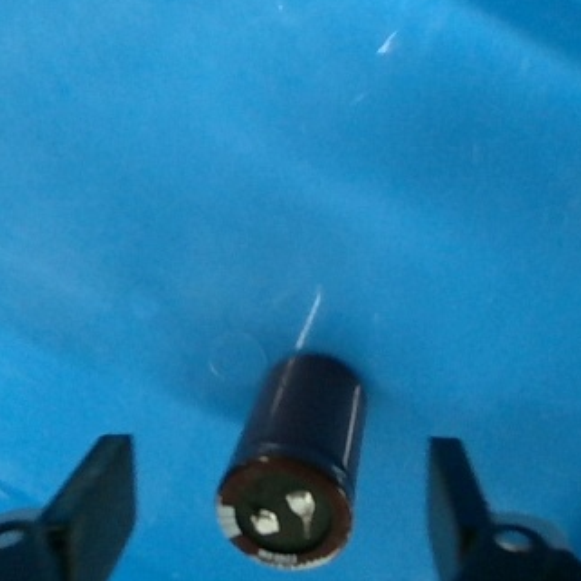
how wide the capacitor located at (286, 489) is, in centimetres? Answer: Maybe 2.7 centimeters.
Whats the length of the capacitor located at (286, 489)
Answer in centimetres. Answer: Somewhere around 5.3 centimeters.
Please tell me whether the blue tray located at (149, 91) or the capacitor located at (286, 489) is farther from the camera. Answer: That would be the blue tray.
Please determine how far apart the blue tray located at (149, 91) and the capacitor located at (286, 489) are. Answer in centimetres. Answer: ~9.8 centimeters
